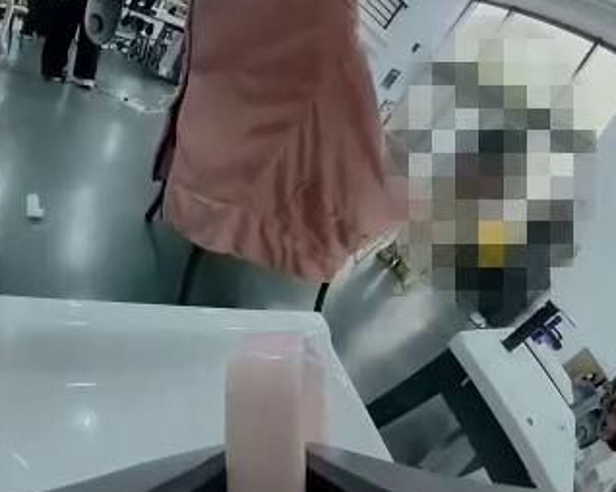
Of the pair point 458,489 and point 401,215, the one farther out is point 401,215.
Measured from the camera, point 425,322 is 204 centimetres away.
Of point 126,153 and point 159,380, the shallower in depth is point 159,380.
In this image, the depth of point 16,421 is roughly 7 centimetres.
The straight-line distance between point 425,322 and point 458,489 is 220 centimetres.
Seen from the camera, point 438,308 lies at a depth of 245 centimetres.
